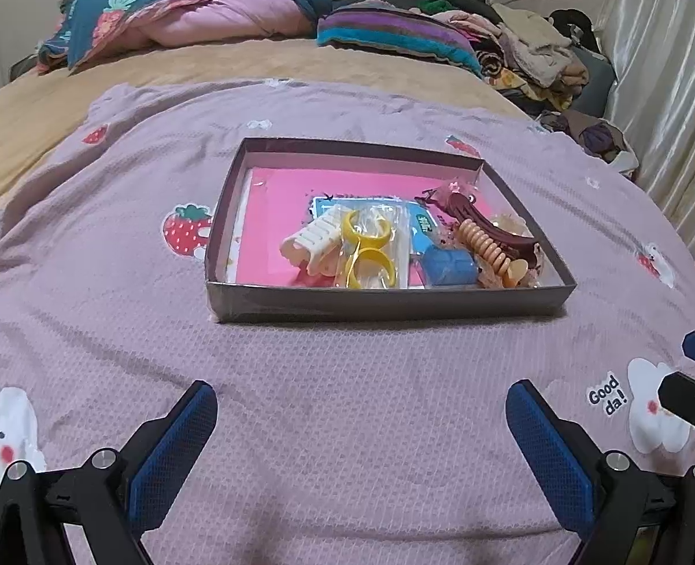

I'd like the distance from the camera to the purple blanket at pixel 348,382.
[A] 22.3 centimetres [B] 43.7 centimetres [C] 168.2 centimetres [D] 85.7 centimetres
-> [A]
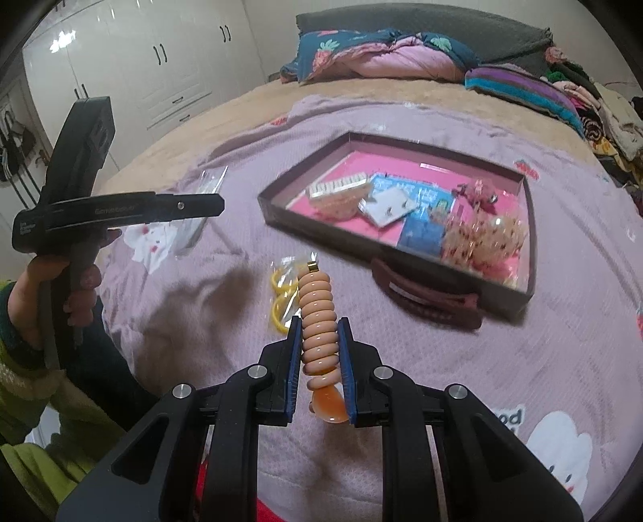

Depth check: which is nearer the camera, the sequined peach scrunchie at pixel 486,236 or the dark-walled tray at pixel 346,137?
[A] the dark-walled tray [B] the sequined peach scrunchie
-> [B]
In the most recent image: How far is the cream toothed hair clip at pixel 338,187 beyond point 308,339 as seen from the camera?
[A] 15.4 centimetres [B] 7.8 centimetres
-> [A]
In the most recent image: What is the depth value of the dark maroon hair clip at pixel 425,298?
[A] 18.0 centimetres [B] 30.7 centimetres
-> [A]
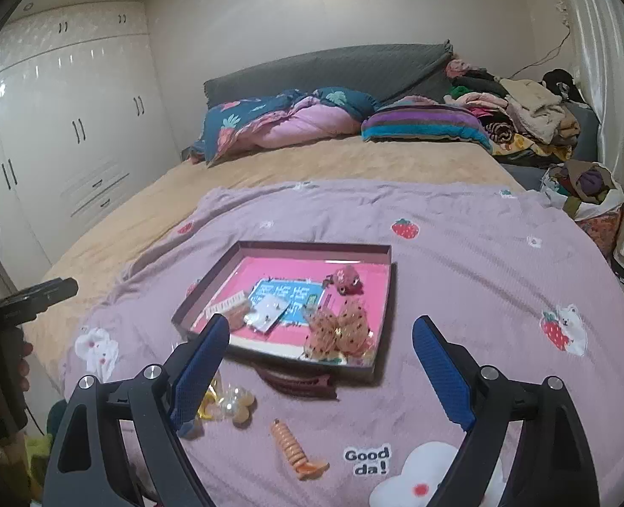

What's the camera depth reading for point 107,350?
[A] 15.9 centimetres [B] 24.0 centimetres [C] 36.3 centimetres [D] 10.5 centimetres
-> [C]
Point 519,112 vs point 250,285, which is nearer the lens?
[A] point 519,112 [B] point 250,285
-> [B]
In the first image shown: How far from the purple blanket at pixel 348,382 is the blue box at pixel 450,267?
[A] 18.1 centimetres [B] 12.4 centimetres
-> [B]
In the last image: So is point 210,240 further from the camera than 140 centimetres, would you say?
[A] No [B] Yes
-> [A]
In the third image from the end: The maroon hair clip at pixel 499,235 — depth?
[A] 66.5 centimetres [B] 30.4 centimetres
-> [B]
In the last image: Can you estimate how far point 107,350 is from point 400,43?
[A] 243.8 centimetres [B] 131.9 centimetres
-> [A]
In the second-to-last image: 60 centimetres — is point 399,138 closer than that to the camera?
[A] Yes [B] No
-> [A]
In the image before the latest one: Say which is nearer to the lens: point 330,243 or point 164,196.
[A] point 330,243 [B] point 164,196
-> [B]
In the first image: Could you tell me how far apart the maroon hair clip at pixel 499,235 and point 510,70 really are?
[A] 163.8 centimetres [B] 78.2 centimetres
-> [A]
